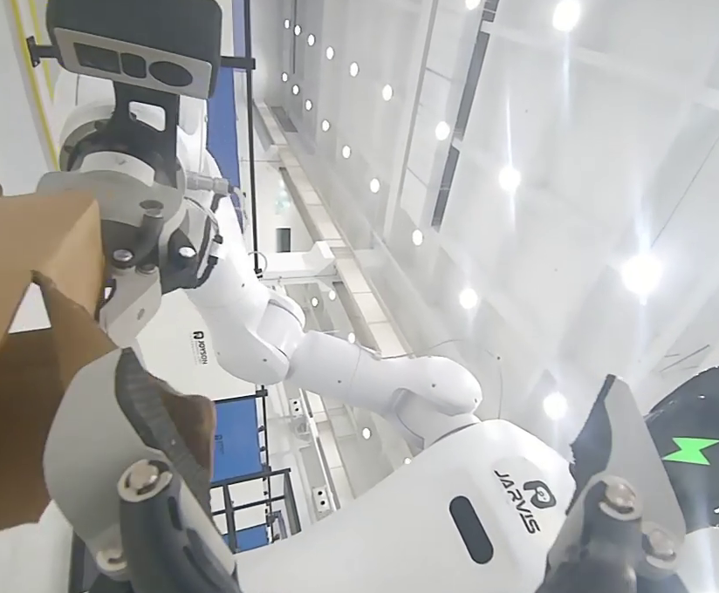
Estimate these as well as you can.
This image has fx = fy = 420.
camera to the surface at (x=369, y=26) distance pls 6.95 m
Depth to the surface at (x=557, y=143), please. 4.53 m
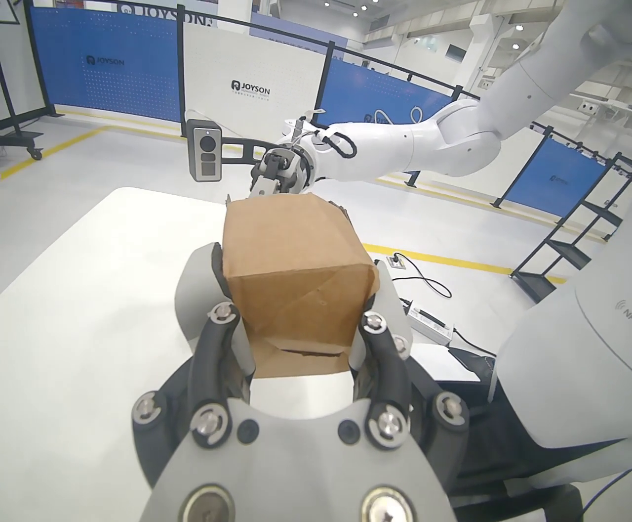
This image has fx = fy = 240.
camera to the surface at (x=227, y=77) distance pls 2.31 m
Depth to the surface at (x=483, y=32), please. 3.21 m
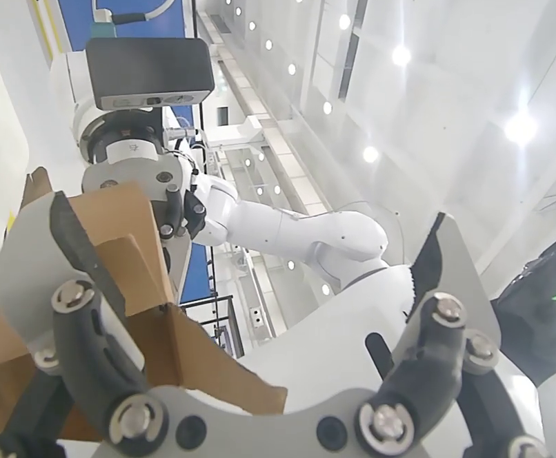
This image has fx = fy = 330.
camera to the surface at (x=517, y=126) distance pls 3.73 m
Depth to the surface at (x=316, y=333), please. 0.46 m
